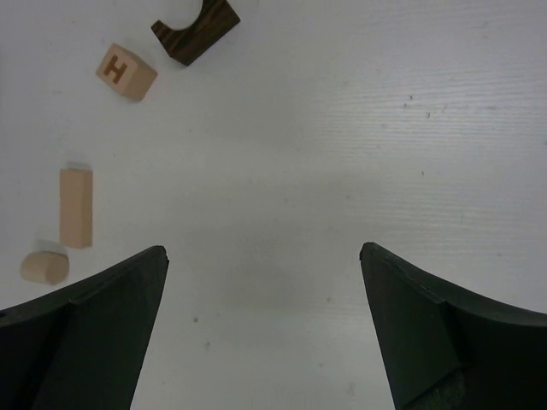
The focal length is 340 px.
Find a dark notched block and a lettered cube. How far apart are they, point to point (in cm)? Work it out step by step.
Dark notched block: pixel (194, 30), depth ≈ 25.3 cm
Lettered cube: pixel (126, 73), depth ≈ 27.0 cm
Offset across the image ≈ 6.4 cm
Depth offset = 27.0 - 25.3 = 1.7 cm
Distance = √(offset across the image² + depth offset²) = √(6.4² + 1.7²) = 6.6 cm
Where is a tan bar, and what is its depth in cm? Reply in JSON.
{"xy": [75, 207], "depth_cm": 31.6}
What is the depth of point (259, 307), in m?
0.31
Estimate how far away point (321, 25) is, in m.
0.26
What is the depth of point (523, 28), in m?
0.24
